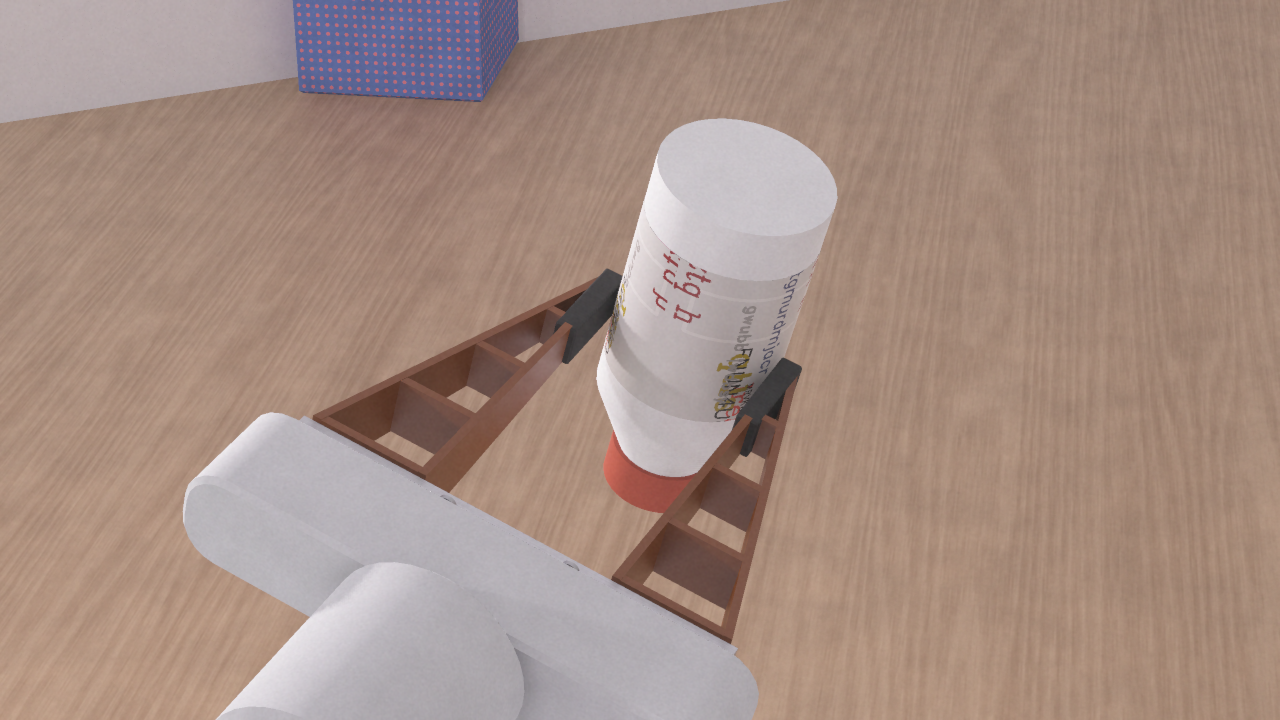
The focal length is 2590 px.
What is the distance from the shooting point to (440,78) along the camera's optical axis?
3210mm

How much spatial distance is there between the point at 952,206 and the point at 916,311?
280 mm

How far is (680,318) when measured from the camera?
0.67m

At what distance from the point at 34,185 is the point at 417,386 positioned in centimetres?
243.9

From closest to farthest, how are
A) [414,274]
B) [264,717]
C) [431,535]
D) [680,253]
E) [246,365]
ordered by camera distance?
[264,717] → [431,535] → [680,253] → [246,365] → [414,274]

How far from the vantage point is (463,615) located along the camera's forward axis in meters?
0.57

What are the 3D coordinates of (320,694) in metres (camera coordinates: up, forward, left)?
(-0.071, 0.548, 0.068)

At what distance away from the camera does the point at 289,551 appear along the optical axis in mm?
605

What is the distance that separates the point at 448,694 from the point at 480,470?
1.82 m

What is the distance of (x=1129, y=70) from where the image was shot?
3.30m

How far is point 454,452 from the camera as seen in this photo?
2.091 feet

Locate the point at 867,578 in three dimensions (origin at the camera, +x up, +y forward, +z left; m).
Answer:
(-0.186, 2.208, -0.194)

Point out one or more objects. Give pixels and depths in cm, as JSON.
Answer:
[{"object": "bottle", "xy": [707, 297], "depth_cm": 66.4}]

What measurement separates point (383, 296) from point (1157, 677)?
3.261 ft

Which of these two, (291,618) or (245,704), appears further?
(291,618)

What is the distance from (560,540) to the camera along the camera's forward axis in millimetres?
2268

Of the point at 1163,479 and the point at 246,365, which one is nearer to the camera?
the point at 1163,479

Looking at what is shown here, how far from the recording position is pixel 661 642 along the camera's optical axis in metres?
0.60
